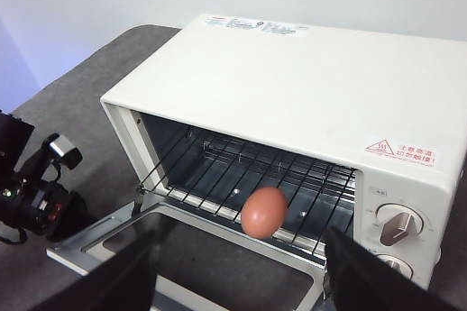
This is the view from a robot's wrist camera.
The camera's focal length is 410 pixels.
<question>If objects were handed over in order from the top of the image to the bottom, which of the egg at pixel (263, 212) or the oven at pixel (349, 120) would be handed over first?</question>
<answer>the oven</answer>
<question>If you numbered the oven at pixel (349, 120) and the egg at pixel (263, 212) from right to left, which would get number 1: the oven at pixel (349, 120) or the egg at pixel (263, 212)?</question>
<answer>the oven</answer>
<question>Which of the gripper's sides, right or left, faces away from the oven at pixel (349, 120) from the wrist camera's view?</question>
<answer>left</answer>
